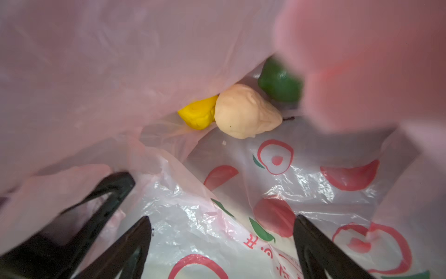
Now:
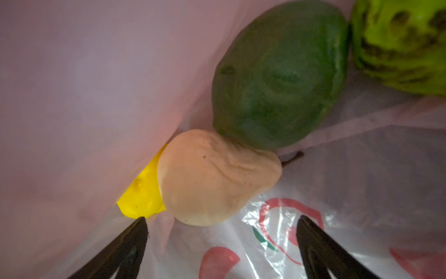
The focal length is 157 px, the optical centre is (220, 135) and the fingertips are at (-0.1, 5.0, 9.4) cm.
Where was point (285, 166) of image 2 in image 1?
[283, 121]
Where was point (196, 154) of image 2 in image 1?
[247, 94]
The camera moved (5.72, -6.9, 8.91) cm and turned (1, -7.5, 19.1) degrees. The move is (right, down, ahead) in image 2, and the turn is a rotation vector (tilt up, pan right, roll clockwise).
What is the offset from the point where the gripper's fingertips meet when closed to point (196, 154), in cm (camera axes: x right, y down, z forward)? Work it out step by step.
Match in image 1: (247, 94)
Lens distortion: small
With the camera's turn undone = (247, 94) rotated by (-1, 7.5, -19.1) degrees = (253, 86)
Disparity in y = 86 - 154 = -68 px
Pixels from centre = 86 - 135 = -49 px
Depth = (focal length * move down - pixels from centre * move ahead) / disparity = (157 * (-6.9) - (-49) * 8.91) / (-68) = (-1083.3 - (-436.59)) / (-68) = -646.71 / (-68) = 9.5 cm
Right of the camera = (x - centre x) * depth / focal length = (196 - 220) * 9.5 / 157 = -1.5 cm
Down from the camera = (y - centre y) * depth / focal length = (154 - 135) * 9.5 / 157 = 1.1 cm
From the fingertips = (right, down, depth) - fingertips = (-1.5, 1.1, 9.5) - (-0.1, 5.0, 9.4) = (-1.4, -3.9, 0.1) cm
Is that point where the fingertips would close? no
